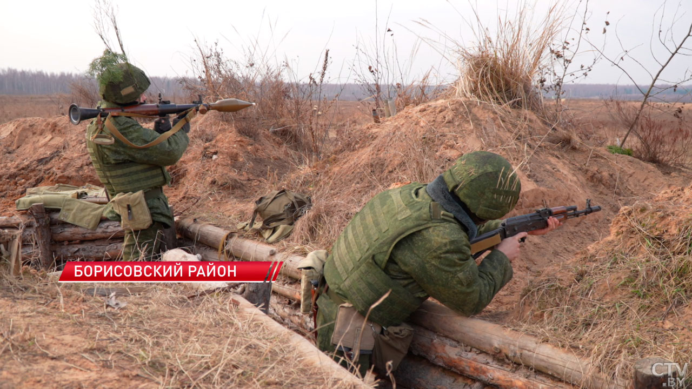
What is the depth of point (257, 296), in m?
3.516
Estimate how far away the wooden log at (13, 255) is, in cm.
317.8
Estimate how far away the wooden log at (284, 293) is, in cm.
445.3
